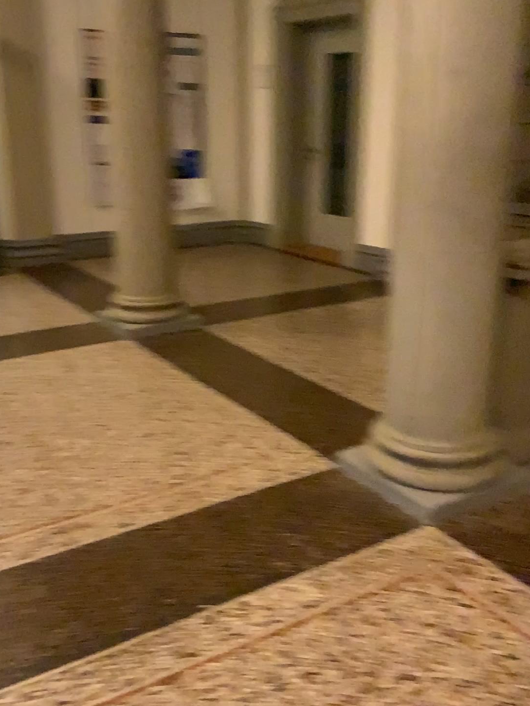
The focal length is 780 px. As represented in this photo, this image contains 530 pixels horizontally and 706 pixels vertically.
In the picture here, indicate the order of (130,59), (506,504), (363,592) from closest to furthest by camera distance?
1. (363,592)
2. (506,504)
3. (130,59)

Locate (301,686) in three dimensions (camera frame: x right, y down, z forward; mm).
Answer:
(94, 862, 2030)

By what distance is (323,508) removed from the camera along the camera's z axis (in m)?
2.90

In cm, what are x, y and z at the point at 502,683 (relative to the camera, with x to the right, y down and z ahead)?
(62, 86, 205)

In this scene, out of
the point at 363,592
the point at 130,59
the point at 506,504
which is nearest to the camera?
the point at 363,592

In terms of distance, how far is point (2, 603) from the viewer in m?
2.36

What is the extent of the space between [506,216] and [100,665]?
1.89m

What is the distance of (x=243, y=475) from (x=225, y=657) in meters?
1.08

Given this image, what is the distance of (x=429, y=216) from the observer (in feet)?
8.81

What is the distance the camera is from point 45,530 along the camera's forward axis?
9.05 feet

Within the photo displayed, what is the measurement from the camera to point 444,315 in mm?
2764

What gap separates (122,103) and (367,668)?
12.4 feet

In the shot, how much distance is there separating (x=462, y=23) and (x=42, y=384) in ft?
9.08

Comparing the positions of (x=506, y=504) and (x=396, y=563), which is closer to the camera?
(x=396, y=563)

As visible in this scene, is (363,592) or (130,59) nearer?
(363,592)

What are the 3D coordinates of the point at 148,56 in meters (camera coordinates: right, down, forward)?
(-0.70, -1.80, 4.63)

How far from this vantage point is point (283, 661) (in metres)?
2.12

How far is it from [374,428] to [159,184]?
236cm

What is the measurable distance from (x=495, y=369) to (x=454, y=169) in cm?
74

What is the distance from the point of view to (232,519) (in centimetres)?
283

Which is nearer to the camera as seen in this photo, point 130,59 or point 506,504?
point 506,504

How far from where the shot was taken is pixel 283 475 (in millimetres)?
3152

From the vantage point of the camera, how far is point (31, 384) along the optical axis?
416cm
